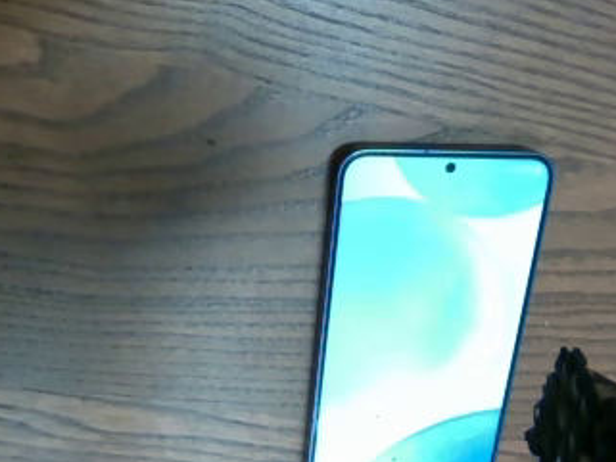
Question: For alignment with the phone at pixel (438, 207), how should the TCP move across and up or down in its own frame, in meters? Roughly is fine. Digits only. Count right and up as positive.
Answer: [0.06, -0.03]

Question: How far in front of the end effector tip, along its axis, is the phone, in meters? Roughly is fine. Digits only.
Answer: 0.11

